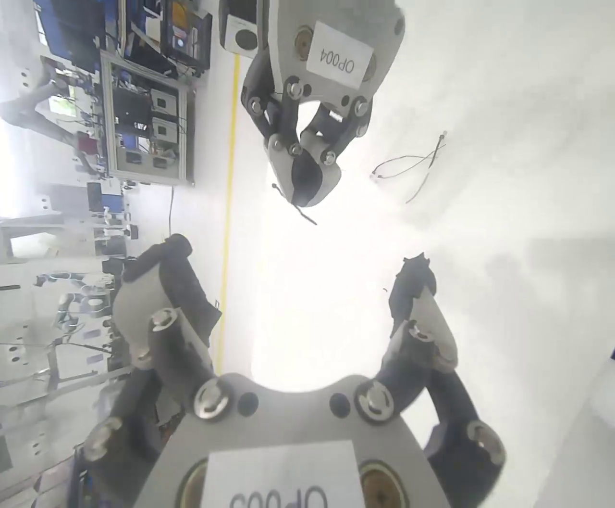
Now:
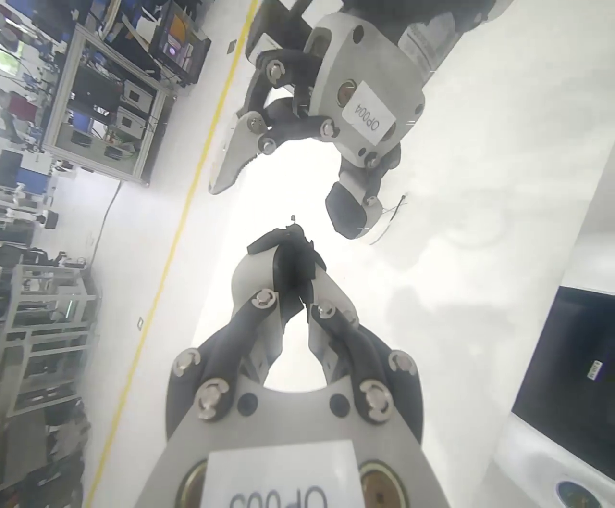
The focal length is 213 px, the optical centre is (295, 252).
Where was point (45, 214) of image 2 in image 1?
[128, 228]
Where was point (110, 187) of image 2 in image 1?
[166, 194]
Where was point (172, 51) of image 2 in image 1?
[180, 42]
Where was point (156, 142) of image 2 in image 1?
[190, 142]
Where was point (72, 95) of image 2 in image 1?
[116, 119]
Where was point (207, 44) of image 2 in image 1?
[208, 20]
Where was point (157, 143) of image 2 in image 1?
[191, 142]
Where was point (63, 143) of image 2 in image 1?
[122, 165]
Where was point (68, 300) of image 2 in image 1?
hidden
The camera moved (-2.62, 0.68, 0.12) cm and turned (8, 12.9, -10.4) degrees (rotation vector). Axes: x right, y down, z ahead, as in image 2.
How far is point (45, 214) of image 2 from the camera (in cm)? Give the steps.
Same point in image 1: (128, 228)
Lens distortion: small
Without the rotation = (128, 228) rotated by (-8, -12.9, 10.4) degrees = (44, 214)
Shift in x = 44 − 45 = -1 px, too small to triangulate
Depth ≈ 458.7 cm
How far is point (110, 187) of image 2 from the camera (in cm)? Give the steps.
Same point in image 1: (166, 194)
Lens distortion: small
Without the rotation = (166, 194) rotated by (-8, -12.9, 10.4) degrees = (109, 188)
Shift in x = 109 − 110 = -1 px, too small to triangulate
Depth ≈ 353.2 cm
